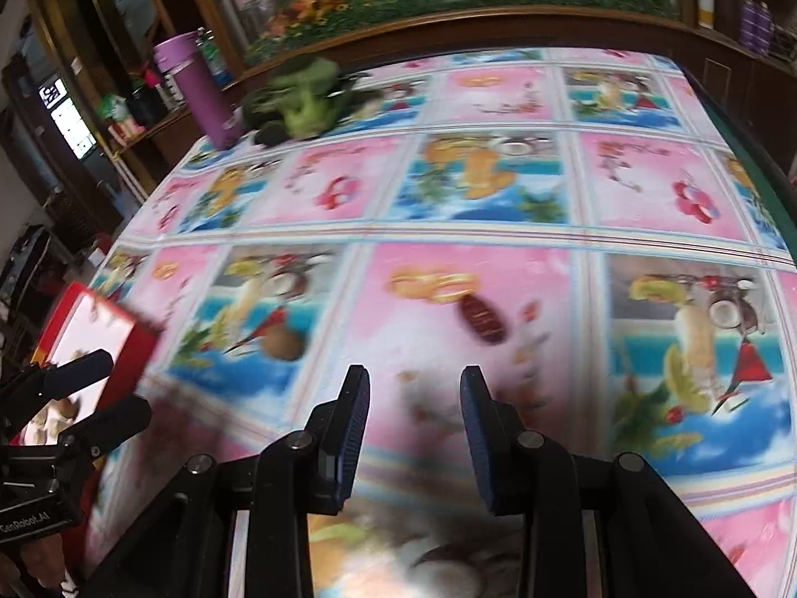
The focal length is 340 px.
Q1. Taking horizontal pixel position as a number rising toward the right, does the brown fruit @ [284, 343] score lower than the date?
A1. yes

Q2. If the date were pushed straight away from the brown fruit @ [284, 343], which way would it move from the camera's view, left or right?
A2. right

